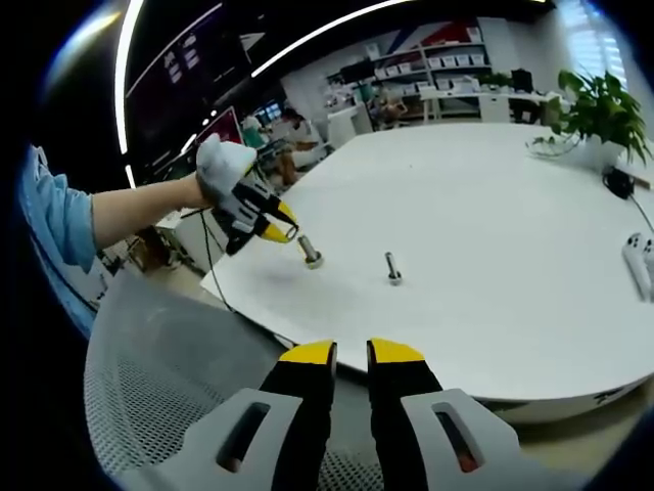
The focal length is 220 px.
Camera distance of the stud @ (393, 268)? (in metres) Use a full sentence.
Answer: In this image, the depth of the stud @ (393, 268) is roughly 0.320 m.
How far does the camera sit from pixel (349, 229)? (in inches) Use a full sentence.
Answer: Pixel (349, 229) lies at roughly 19.2 in from the camera.
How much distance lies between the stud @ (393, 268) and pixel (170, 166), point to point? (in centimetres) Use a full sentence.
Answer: Measured in 3D, the distance from the stud @ (393, 268) to pixel (170, 166) is 538.6 cm.
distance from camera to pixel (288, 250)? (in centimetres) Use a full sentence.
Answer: From where the picture was taken, pixel (288, 250) is about 51.7 cm away.
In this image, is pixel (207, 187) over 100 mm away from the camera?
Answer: Yes
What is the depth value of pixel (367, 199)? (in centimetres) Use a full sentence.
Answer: The z-distance from the camera to pixel (367, 199) is 56.1 cm.
